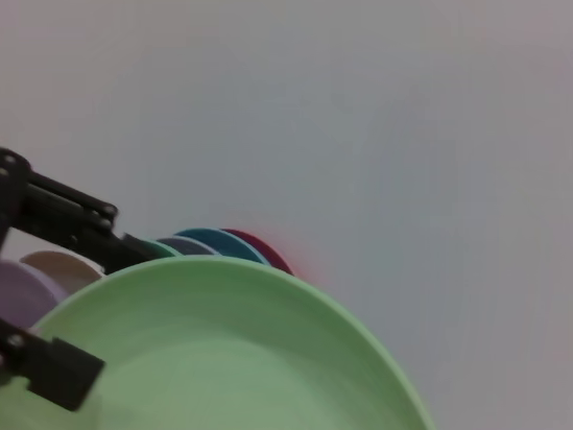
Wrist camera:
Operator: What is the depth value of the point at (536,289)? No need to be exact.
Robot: 38 centimeters
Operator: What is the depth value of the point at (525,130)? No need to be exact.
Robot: 38 centimeters
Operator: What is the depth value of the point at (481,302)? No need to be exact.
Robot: 40 centimeters
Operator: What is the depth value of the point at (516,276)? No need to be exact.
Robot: 39 centimeters
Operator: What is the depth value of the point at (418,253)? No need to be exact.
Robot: 42 centimeters
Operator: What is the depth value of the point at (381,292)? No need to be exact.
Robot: 44 centimeters
